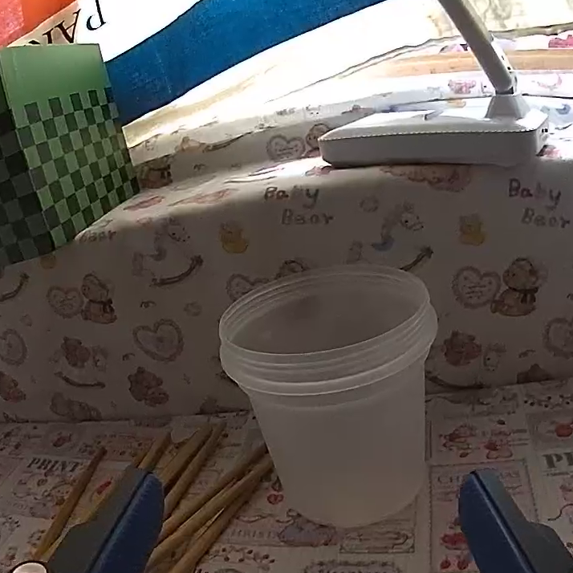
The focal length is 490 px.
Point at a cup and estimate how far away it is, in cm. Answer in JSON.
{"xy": [335, 397], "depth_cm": 18.6}
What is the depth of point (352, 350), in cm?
18.1
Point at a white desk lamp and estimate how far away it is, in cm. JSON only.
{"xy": [433, 132], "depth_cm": 23.6}
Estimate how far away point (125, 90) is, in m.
0.353
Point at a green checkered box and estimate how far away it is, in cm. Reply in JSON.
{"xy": [7, 180], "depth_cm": 24.2}
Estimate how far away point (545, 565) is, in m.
0.075
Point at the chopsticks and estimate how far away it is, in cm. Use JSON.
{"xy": [205, 511], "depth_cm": 25.2}
